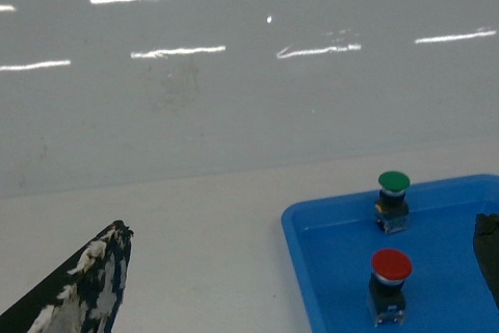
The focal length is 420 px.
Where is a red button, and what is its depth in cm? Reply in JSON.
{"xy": [392, 266], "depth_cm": 39.3}
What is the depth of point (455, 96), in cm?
73.1
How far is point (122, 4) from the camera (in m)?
0.652
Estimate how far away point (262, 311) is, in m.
0.450
